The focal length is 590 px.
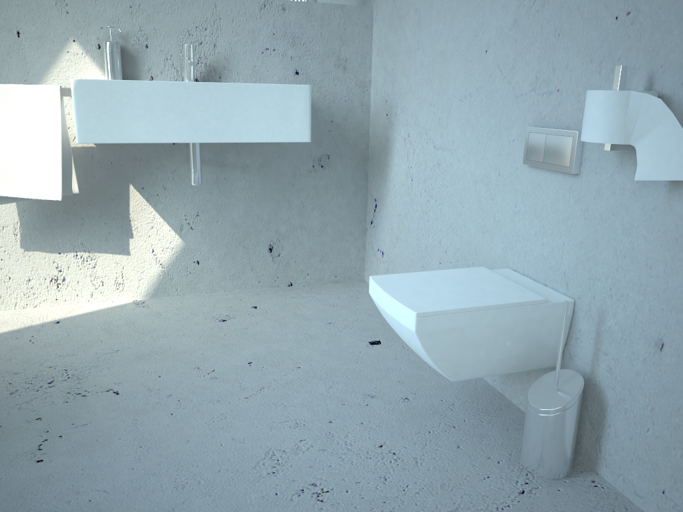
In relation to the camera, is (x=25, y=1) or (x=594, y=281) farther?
(x=25, y=1)

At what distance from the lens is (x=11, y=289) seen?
7.72 ft

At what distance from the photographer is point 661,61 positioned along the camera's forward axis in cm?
117

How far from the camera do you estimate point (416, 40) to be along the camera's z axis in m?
2.17

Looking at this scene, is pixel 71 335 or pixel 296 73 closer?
pixel 71 335

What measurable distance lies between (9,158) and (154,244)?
2.09 feet

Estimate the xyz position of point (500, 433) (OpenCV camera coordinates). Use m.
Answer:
(0.42, 0.47, 1.58)

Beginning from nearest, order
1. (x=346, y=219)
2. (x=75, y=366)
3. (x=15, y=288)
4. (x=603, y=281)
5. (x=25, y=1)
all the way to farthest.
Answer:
1. (x=603, y=281)
2. (x=75, y=366)
3. (x=25, y=1)
4. (x=15, y=288)
5. (x=346, y=219)

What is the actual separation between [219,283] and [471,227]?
1219 mm

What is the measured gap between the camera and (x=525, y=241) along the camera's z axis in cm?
163

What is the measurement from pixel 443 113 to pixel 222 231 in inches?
42.9

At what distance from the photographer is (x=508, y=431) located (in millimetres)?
1589

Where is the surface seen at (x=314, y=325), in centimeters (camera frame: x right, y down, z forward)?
(-10, 27, 228)

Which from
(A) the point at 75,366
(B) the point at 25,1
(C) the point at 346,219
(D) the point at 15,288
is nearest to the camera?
(A) the point at 75,366

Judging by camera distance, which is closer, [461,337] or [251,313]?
[461,337]

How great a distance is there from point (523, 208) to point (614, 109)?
1.66ft

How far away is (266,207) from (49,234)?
88 centimetres

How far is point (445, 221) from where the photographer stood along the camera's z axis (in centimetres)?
206

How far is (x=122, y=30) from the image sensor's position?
88.3 inches

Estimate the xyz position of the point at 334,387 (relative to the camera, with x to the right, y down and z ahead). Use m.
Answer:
(-0.02, 0.40, 1.81)

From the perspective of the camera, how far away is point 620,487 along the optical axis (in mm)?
1354

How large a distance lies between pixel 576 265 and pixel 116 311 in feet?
5.80

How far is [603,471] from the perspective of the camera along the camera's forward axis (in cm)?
140
